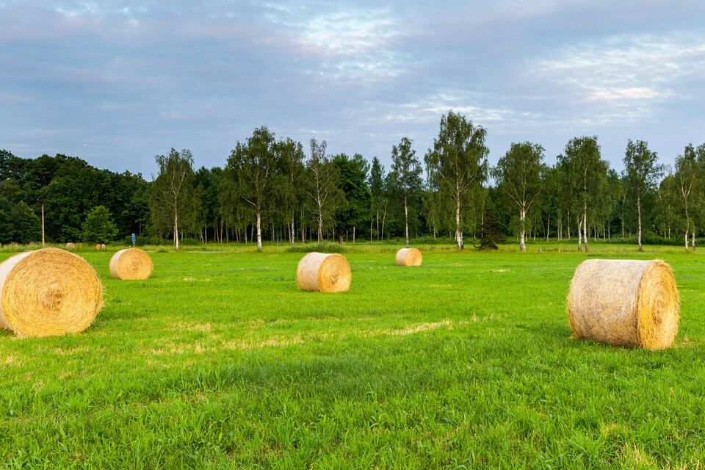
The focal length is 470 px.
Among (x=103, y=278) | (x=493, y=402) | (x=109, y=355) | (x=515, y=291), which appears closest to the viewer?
(x=493, y=402)

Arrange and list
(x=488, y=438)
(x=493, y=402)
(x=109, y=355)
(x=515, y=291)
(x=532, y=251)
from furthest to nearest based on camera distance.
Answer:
(x=532, y=251) → (x=515, y=291) → (x=109, y=355) → (x=493, y=402) → (x=488, y=438)

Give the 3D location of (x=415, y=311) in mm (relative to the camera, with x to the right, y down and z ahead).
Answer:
(1930, 2340, 14652)

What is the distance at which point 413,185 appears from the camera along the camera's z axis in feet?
256

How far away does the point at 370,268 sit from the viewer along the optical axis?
107 feet

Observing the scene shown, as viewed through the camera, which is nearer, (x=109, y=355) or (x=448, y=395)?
(x=448, y=395)

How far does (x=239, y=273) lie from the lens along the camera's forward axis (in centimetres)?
2875

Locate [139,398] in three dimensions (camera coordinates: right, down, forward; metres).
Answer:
(-2.80, 2.15, 6.21)

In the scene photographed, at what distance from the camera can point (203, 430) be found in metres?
5.18

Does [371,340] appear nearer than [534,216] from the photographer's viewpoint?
Yes

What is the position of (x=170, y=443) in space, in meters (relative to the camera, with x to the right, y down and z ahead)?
(-1.86, 2.13, 4.84)

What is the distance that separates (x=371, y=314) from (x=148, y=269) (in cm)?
1813

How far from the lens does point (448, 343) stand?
939 cm

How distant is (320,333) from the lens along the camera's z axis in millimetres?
10688

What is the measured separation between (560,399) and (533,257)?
45206 millimetres

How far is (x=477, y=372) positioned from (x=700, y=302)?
12909mm

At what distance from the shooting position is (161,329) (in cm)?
1158

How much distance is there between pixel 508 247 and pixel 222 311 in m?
62.3

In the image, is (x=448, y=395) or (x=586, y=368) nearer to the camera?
(x=448, y=395)

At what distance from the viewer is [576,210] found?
67.3 meters

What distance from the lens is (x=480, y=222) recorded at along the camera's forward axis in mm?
73246

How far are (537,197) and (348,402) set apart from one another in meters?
67.1

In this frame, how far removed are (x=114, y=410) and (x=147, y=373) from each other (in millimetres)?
1531
